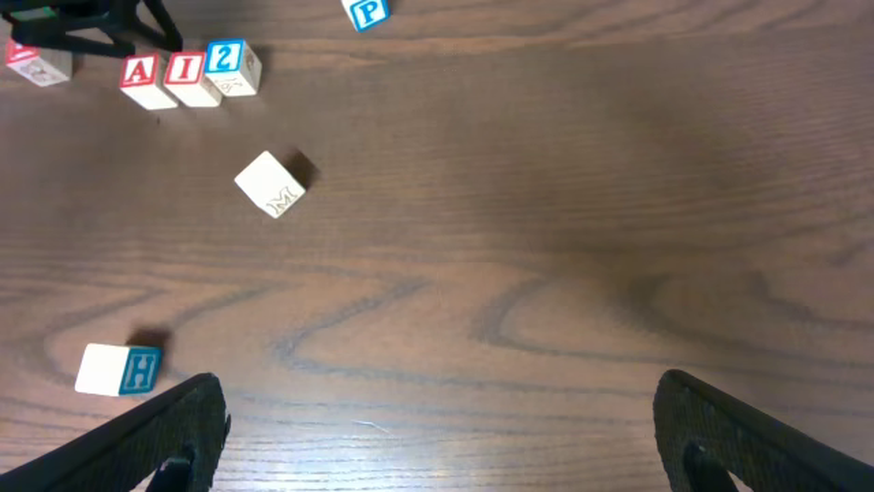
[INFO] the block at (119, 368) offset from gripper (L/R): 20.2 cm left
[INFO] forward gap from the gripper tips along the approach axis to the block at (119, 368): 14.9 cm
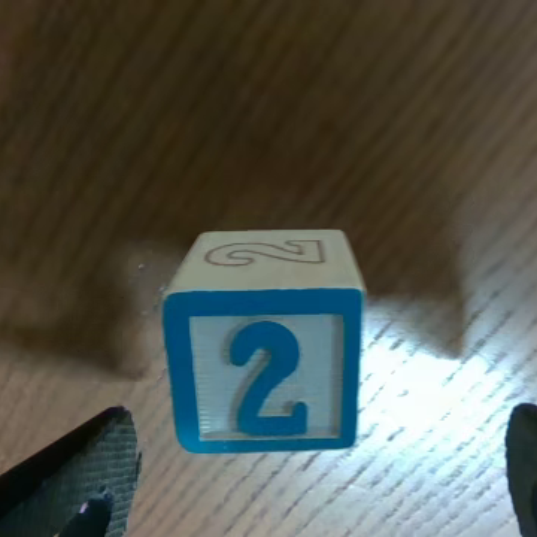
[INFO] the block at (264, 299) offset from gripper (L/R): 0.7 cm left
